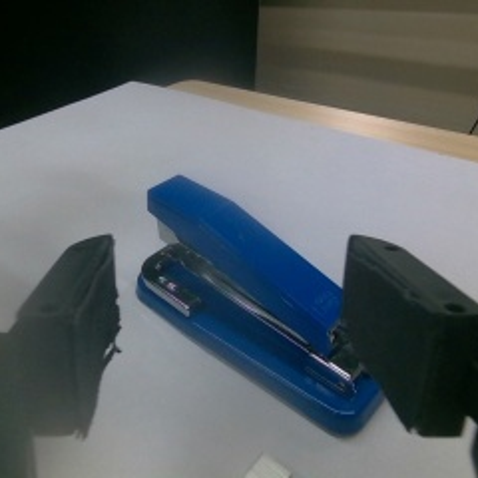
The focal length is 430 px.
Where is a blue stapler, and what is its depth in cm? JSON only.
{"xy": [230, 283], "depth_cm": 20.4}
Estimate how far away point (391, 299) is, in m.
0.08
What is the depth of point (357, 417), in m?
0.16
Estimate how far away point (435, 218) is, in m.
0.27
